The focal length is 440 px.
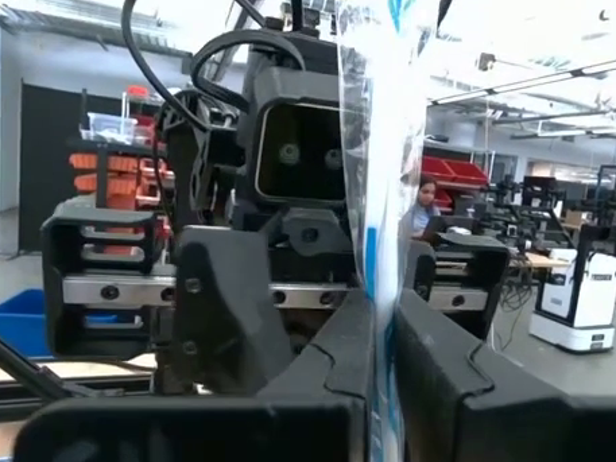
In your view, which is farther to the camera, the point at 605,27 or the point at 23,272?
the point at 605,27

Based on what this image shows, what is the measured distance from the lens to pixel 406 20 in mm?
97

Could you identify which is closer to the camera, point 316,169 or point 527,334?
point 316,169

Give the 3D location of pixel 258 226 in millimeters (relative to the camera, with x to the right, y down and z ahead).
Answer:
(-20, -2, 181)

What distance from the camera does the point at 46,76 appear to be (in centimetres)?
469.7

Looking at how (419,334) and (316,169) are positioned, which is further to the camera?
(316,169)

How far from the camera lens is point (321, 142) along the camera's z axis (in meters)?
0.18

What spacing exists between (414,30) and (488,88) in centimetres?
564.8

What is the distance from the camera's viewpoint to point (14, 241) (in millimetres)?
4165

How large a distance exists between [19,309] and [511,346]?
3182 millimetres

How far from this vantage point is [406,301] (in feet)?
0.31

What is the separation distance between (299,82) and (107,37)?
539.2 centimetres

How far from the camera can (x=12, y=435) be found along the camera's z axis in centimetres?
53.5

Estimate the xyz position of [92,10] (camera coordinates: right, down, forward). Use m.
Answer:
(-2.149, -2.209, 4.451)

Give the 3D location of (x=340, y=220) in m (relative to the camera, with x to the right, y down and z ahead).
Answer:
(0.014, -0.005, 0.184)

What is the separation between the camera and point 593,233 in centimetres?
311.9

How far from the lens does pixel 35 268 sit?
3.67 meters

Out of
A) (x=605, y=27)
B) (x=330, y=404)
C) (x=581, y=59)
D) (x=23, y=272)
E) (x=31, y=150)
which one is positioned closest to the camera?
(x=330, y=404)

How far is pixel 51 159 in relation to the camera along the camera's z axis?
3.90 meters

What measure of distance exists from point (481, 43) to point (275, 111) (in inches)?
213.28

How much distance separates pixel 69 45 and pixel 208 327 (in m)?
5.58

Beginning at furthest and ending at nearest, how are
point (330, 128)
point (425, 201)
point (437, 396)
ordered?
point (425, 201)
point (330, 128)
point (437, 396)

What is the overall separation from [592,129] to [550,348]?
10.569ft
